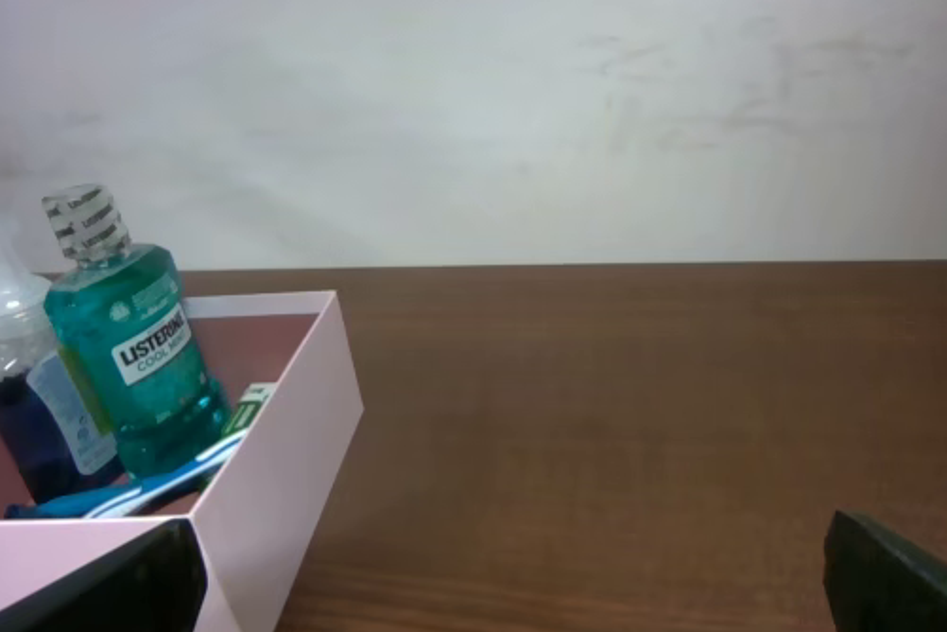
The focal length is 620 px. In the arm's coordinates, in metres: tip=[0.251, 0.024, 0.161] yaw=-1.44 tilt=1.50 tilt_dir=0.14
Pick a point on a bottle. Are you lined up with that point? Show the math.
Bottle: pixel (114, 301)
Spot straight below the gripper: below the picture
Error right in the picture ≈ -0.213 m
Error up in the picture ≈ 0.227 m
Picture right, in the arm's axes = (cos(yaw), sin(yaw)) = (cos(-1.44), sin(-1.44)) = (0.130, -0.991)
Picture up, in the arm's axes = (-sin(yaw), cos(yaw)) = (0.991, 0.130)
Move = error right × picture right + error up × picture up = -0.213 × (0.130, -0.991) + 0.227 × (0.991, 0.130) = (0.197, 0.241) m
New position = tip + move = (0.251, 0.024) + (0.197, 0.241) = (0.448, 0.265) m
Length of the move = √(0.197² + 0.241²) = 0.311 m
Lined up (within 0.02 m)? 0.311 ≥ 0.02, so no
